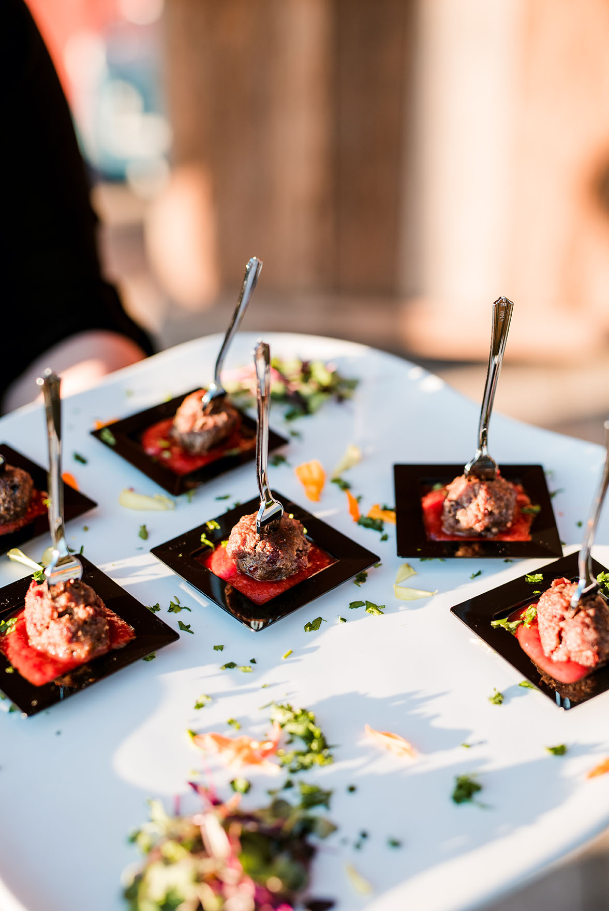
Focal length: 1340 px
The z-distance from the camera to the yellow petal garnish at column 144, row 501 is 61.2 cm.
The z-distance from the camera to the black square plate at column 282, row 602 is 53.6 cm.
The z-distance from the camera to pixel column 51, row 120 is 80.8 cm.
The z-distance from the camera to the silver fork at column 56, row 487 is 49.2 cm.
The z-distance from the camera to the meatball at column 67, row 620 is 50.3 cm.
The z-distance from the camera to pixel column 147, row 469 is 62.6 cm.
